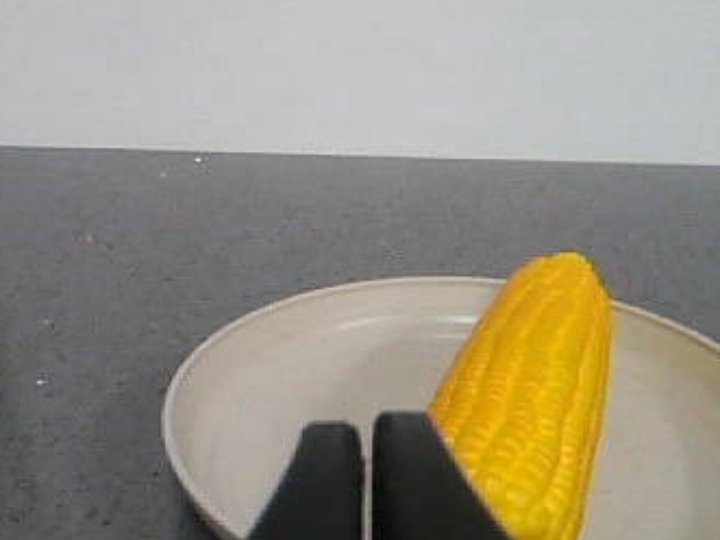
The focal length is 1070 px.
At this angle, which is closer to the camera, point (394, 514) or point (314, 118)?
point (394, 514)

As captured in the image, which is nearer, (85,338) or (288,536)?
(288,536)

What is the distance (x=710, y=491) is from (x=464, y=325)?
4.74 inches

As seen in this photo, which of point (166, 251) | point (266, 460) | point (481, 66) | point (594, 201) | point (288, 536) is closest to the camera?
point (288, 536)

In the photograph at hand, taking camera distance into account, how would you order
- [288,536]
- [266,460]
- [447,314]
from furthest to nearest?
1. [447,314]
2. [266,460]
3. [288,536]

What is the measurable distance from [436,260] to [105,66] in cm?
26.7

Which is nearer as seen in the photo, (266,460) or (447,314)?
(266,460)

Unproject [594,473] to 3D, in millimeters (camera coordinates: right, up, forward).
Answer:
(73, -63, 336)

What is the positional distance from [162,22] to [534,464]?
1.474ft

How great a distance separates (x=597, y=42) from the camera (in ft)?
2.11

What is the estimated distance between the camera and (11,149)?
0.64 m

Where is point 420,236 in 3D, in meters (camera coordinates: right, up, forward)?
(0.031, 0.017, 0.536)

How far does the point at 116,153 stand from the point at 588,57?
0.29m

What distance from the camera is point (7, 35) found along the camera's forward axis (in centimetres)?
64.9

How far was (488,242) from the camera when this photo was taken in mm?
533

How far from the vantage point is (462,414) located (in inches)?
11.55

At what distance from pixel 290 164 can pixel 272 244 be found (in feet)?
0.39

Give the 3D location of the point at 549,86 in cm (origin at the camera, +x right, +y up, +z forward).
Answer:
(11.6, 11.2, 65.4)

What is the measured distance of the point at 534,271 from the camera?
37.9 centimetres

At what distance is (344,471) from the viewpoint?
0.338 ft

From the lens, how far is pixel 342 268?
0.50 m

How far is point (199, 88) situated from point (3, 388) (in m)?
0.31

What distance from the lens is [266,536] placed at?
0.09 metres
